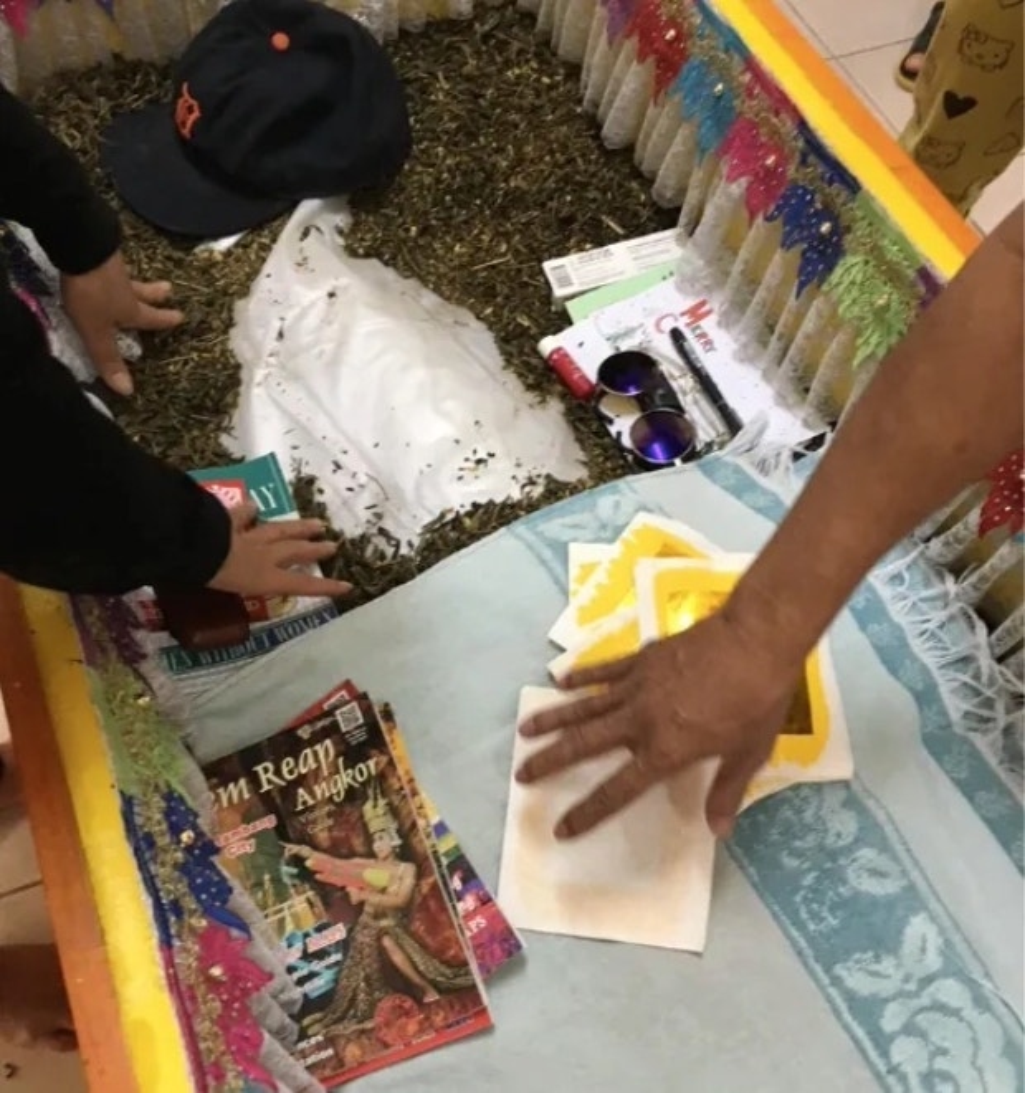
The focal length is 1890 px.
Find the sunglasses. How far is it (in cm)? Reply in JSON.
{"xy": [653, 407], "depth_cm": 151.9}
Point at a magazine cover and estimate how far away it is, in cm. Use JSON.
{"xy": [348, 888], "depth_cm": 127.3}
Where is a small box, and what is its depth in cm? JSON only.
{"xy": [609, 263], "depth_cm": 160.4}
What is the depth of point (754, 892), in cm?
128.0
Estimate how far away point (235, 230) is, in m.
1.61
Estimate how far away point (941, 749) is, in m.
1.31
